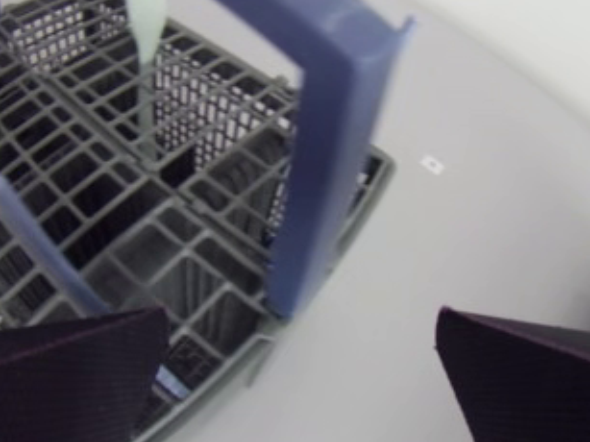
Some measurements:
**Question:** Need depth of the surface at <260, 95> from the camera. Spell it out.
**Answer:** Eighteen centimetres.

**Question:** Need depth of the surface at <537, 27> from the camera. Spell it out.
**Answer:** Forty-five centimetres.

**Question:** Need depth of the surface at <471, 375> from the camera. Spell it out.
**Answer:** Eight centimetres.

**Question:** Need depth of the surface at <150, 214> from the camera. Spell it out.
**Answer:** Fourteen centimetres.

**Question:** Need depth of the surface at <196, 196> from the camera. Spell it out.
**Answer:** Fifteen centimetres.

